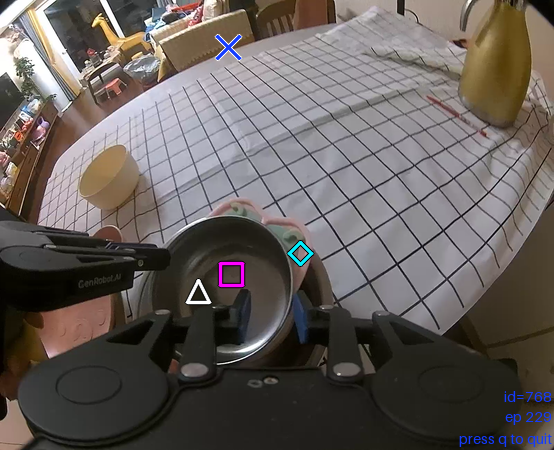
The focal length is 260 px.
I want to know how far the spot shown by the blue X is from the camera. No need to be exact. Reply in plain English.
Approximately 164 centimetres.

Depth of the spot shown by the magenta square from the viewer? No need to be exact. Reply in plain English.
That's 20 centimetres.

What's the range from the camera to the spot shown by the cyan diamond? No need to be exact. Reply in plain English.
Around 18 centimetres.

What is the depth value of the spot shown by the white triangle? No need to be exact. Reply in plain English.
Roughly 20 centimetres.

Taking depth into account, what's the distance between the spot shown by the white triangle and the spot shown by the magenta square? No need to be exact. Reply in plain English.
About 3 centimetres, straight-line.

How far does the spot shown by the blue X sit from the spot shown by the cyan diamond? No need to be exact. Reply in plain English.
Roughly 214 centimetres.

